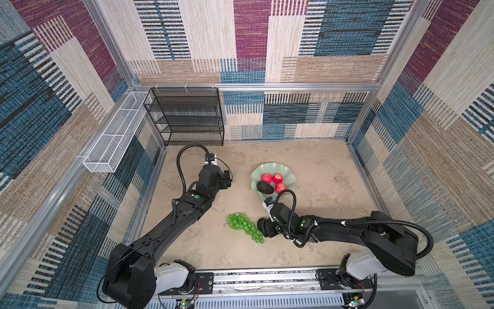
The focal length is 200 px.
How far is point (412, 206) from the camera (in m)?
0.80
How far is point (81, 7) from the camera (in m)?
0.68
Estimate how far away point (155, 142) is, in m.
1.21
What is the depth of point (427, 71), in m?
0.72
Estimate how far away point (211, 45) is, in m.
0.83
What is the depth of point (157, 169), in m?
1.16
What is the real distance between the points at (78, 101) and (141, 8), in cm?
41.0
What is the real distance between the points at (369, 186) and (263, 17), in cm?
97.2
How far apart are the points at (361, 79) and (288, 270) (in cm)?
95.4
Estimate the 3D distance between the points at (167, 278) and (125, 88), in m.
0.84
